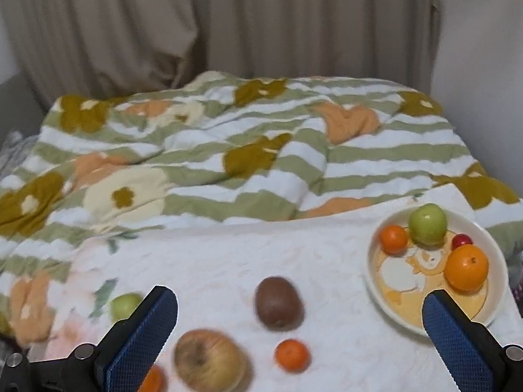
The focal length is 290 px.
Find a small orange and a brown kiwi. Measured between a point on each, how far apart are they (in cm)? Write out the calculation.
Small orange: pixel (291, 354), depth ≈ 26.7 cm
Brown kiwi: pixel (278, 300), depth ≈ 30.1 cm
Gap across the image ≈ 5.0 cm
Depth gap = 30.1 - 26.7 = 3.4 cm
Distance = √(gap across the image² + depth gap²) = √(5.0² + 3.4²) = 6.0 cm
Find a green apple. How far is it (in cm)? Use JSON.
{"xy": [428, 223], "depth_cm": 35.7}
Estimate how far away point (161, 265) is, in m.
0.373
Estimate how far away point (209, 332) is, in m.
0.256
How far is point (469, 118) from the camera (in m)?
1.022
